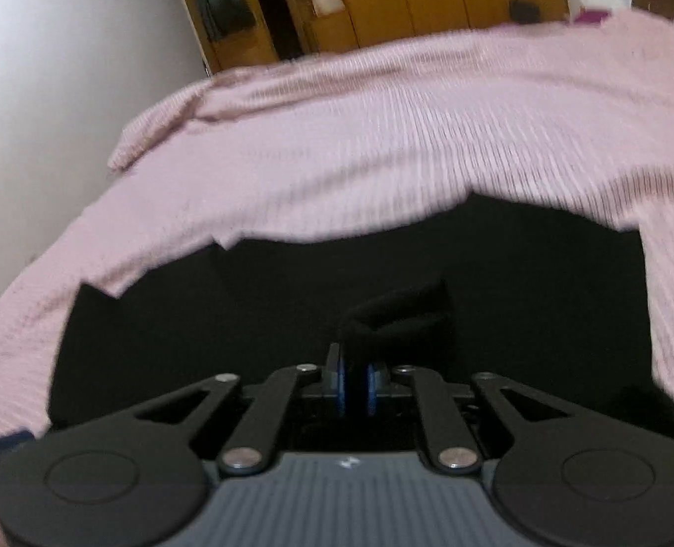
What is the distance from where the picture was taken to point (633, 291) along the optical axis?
0.17 meters

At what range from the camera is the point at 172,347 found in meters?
0.26

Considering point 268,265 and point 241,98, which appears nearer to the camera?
point 268,265

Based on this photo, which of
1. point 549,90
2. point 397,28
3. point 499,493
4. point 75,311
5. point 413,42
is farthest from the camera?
point 397,28

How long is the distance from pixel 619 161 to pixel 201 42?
12.181ft

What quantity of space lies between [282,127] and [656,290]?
0.65m

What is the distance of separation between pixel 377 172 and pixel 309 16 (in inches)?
116.69

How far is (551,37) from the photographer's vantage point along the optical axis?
757 mm

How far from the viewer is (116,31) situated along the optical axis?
1.87m

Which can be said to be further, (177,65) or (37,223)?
(177,65)

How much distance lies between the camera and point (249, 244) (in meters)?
0.33

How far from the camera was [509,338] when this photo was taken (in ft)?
0.60

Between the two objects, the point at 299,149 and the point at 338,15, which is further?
the point at 338,15

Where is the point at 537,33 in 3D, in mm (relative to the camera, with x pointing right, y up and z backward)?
(594, 722, -812)

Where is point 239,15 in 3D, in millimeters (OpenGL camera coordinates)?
(-800, 2037, -2333)

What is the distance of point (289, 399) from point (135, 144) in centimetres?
112.6

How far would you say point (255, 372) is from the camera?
0.731 feet

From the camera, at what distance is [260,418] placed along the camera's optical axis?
0.234 ft

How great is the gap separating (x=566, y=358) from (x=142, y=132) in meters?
1.17

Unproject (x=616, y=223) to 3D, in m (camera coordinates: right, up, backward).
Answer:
(0.215, 0.038, -0.223)

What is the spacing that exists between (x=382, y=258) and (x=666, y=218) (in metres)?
0.24

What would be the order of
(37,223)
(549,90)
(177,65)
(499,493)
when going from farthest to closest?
(177,65) → (37,223) → (549,90) → (499,493)

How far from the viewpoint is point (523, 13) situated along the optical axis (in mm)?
1836
